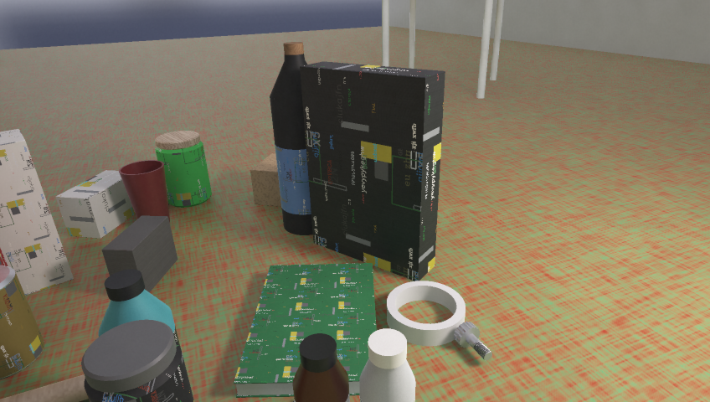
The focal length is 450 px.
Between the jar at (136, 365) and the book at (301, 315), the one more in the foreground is the jar.
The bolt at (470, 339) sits 0.51 m from the camera.
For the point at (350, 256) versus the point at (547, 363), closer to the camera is the point at (547, 363).
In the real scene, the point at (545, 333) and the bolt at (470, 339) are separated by 0.10 m, point to point.
